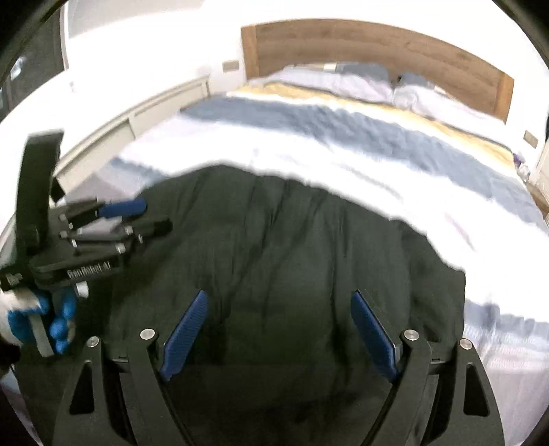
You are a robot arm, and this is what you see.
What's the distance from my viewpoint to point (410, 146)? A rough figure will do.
19 inches or so.

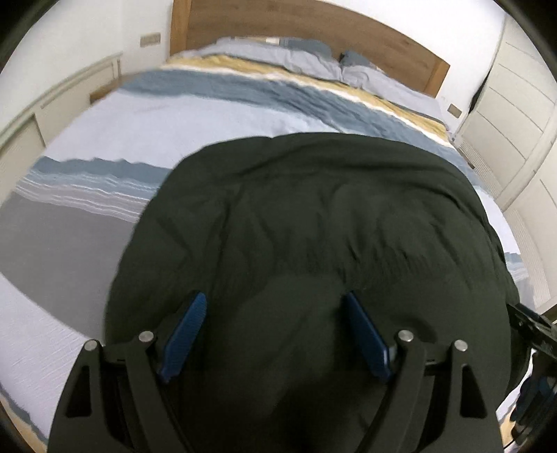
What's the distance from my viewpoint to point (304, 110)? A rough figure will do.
20 inches or so.

